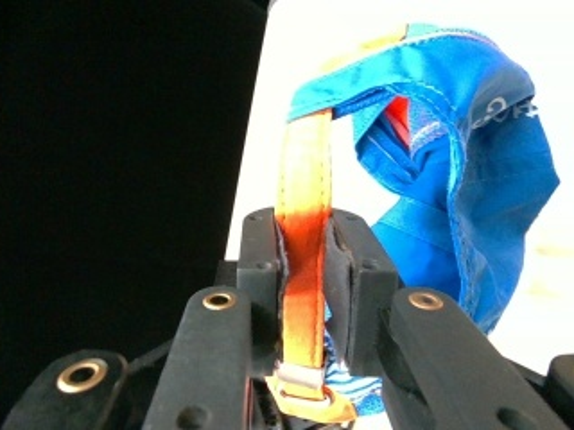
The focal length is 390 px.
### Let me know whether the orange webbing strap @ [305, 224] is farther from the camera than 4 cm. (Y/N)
Y

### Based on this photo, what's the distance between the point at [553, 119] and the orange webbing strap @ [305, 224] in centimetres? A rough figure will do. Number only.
26

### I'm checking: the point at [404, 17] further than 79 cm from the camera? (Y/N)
N

